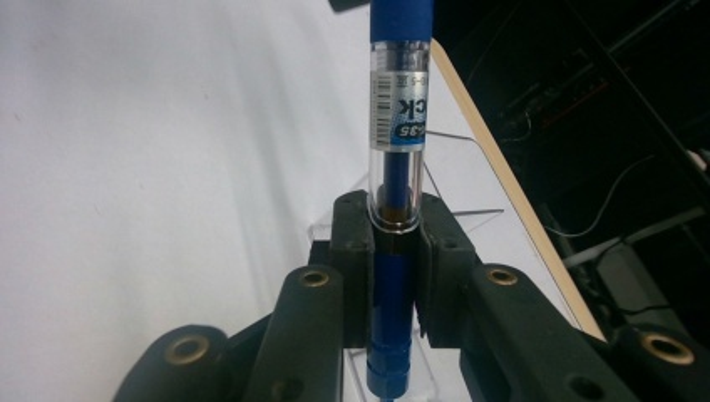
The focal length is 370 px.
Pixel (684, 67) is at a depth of 120.7 centimeters.
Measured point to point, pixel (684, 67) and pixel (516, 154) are 65.9 centimeters apart.
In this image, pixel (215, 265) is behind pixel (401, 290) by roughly 9.9 centimeters.
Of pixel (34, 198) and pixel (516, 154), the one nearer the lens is pixel (34, 198).
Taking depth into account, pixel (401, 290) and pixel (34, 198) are 16.9 centimeters apart.
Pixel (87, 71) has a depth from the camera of 20.5 centimeters.
